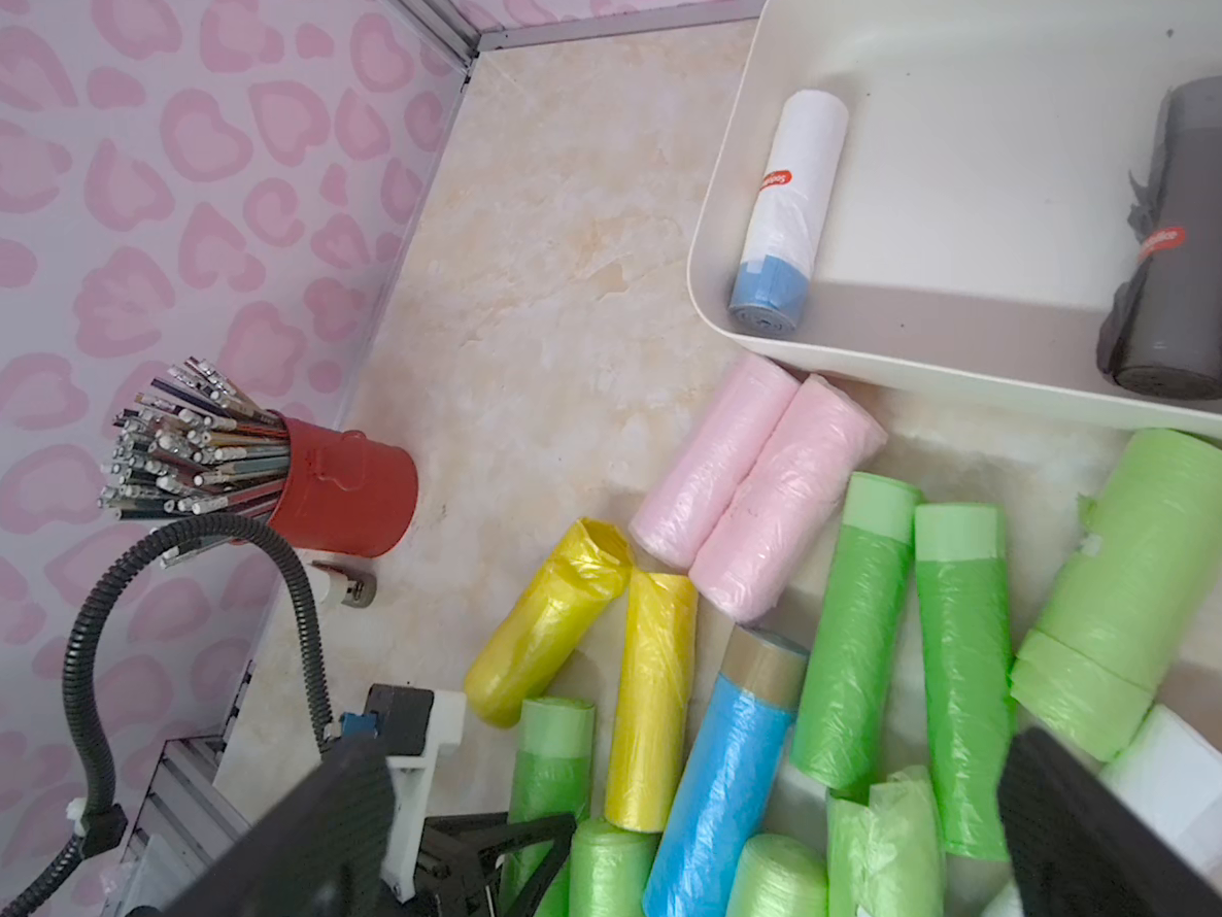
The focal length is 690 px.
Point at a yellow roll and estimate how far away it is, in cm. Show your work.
Location: (577, 584)
Edge pixels: (477, 713), (619, 531)
Apparent span = sqrt((619 - 477)**2 + (713 - 531)**2) = 231 px
True span ~ 14.4 cm
Distance from the camera = focal length * true span / apparent span = 690 * 14.4 / 231 = 43.0 cm
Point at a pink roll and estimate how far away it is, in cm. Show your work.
Location: (824, 442)
Edge pixels: (714, 602), (852, 401)
Apparent span = sqrt((852 - 714)**2 + (602 - 401)**2) = 244 px
True span ~ 13.0 cm
Distance from the camera = focal length * true span / apparent span = 690 * 13.0 / 244 = 36.8 cm
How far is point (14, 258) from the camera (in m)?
0.521
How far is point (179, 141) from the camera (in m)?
0.594
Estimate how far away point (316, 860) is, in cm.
7.9
